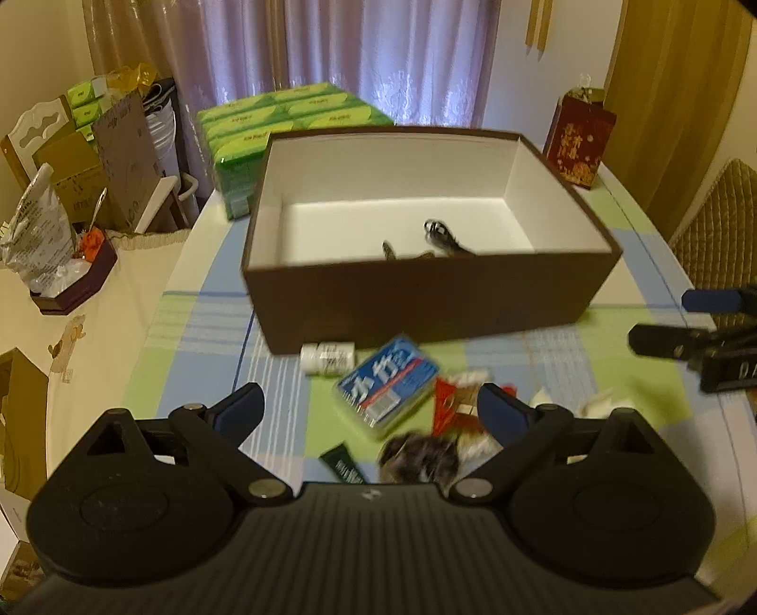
Edge to edge, how wide is the small white bottle?
Answer: It's about 1.1 inches across.
Roughly how long would you say the small white bottle is?
Answer: I make the small white bottle about 1.9 inches.
Estimate, in the real 3D scene, the distance from the tall brown box at (340, 193) to the small white bottle at (330, 357).
Answer: About 10.3 inches, straight-line.
